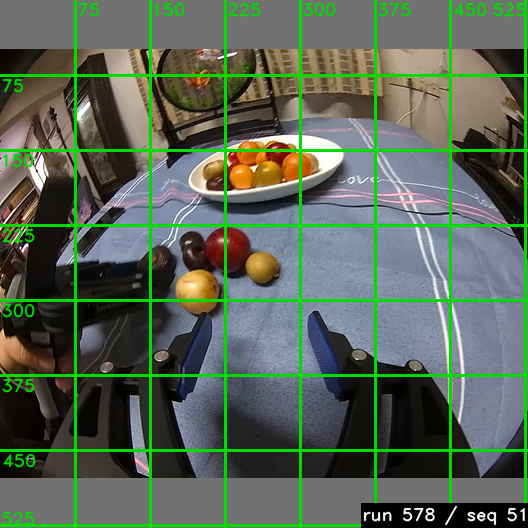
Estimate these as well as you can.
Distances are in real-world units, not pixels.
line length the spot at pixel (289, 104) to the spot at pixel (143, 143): 116.9 centimeters
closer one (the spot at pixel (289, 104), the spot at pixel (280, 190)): the spot at pixel (280, 190)
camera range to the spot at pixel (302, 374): 11.8 centimeters
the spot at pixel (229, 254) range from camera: 16.7 centimeters
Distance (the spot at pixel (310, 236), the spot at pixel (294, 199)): 7.4 centimeters
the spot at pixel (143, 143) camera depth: 122.8 centimeters
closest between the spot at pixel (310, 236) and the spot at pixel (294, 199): the spot at pixel (310, 236)
